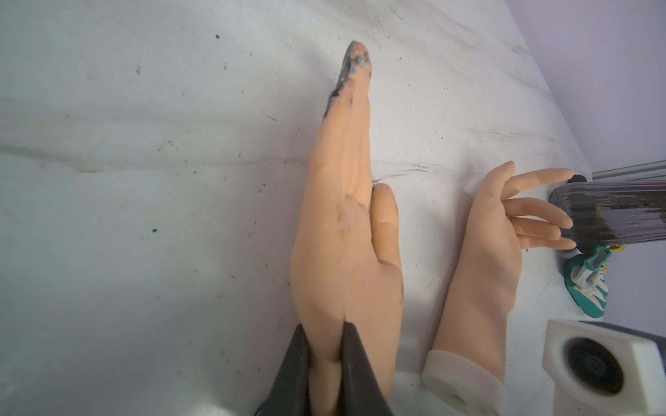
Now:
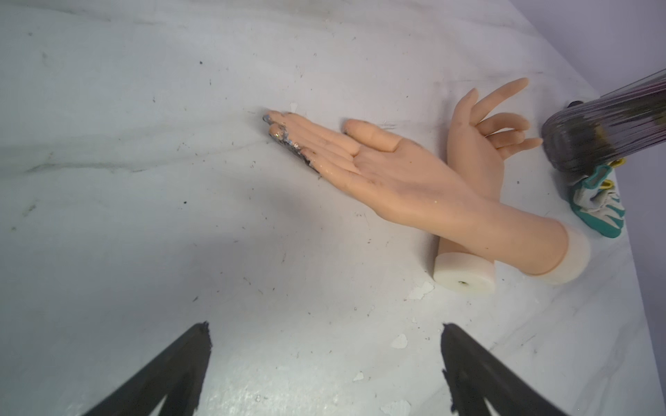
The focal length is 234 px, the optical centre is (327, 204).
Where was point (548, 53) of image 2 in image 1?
[559, 122]
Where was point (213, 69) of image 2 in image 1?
[232, 50]
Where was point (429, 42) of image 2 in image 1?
[468, 83]
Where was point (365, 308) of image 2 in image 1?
hidden
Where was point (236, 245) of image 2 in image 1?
[218, 303]
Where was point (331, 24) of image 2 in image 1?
[379, 36]
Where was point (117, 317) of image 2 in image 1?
out of view
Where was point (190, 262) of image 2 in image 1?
[144, 325]
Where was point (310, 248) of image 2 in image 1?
hidden
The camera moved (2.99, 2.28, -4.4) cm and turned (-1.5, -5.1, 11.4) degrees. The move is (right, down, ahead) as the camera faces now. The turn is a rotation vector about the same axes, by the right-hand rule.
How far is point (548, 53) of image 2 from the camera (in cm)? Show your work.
In image 1: (559, 122)
Lens distortion: small, but non-square pixels can throw off triangulation
Depth by eye ≈ 50.7 cm
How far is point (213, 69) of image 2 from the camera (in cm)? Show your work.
In image 1: (232, 50)
Lens distortion: small, but non-square pixels can throw off triangulation
Depth by eye ≈ 17.7 cm
